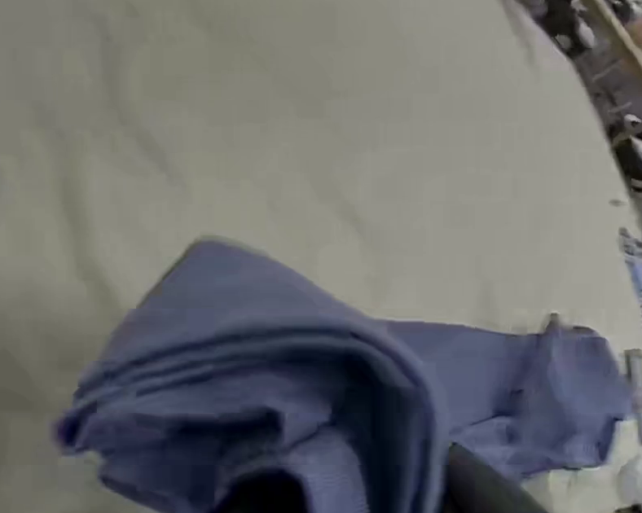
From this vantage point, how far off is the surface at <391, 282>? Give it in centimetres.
Around 36.7 cm
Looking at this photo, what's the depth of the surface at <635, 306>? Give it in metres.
Around 0.777 m
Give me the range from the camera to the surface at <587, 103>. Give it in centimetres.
Around 111.4 cm
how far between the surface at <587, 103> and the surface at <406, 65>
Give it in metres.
Around 0.903 m
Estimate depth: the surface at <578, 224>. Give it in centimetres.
Around 68.9 cm
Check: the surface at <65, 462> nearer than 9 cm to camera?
No
